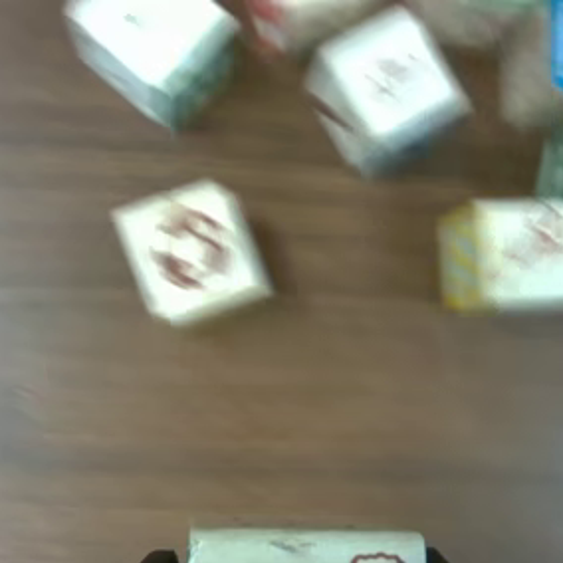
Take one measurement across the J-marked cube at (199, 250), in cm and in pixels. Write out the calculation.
Real size ≈ 3.3 cm
Endpoints: (135, 274), (249, 232)
Apparent size = √((249 - 135)² + (274 - 232)²) = 121 px
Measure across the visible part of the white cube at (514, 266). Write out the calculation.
Real size ≈ 3.2 cm
Endpoints: (514, 201), (514, 310)
Apparent size = 310 - 201 = 109 px
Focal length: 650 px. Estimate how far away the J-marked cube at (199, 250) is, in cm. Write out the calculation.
Distance = focal length × real size / apparent size = 650 × 3.3 / 121 = 17.7 cm
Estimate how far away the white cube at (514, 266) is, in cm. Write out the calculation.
Distance = focal length × real size / apparent size = 650 × 3.2 / 109 = 19.1 cm
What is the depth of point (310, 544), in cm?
8.3
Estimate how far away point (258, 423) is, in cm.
20.5
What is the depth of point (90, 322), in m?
0.20
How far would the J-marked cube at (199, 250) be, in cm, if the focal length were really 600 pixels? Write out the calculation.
Distance = focal length × real size / apparent size = 600 × 3.3 / 121 = 16.4 cm
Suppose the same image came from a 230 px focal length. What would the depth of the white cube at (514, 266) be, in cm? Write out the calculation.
Distance = focal length × real size / apparent size = 230 × 3.2 / 109 = 6.8 cm
